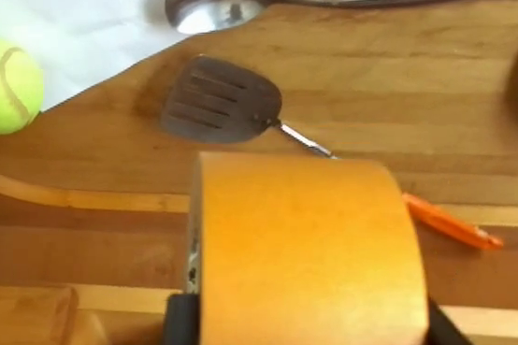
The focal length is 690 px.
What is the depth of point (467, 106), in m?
0.461
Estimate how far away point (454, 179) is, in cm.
52.9
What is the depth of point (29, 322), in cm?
41.7
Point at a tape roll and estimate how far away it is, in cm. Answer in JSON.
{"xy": [310, 297], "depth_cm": 14.5}
